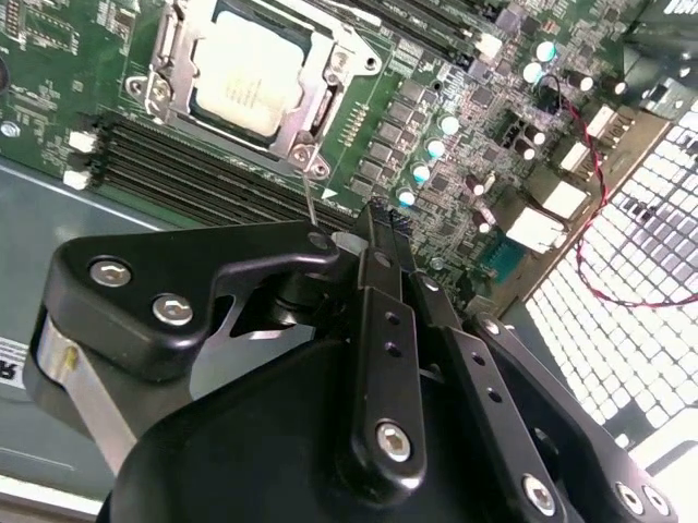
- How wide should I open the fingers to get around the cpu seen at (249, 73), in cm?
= 4.8
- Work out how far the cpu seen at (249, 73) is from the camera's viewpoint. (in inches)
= 7.4
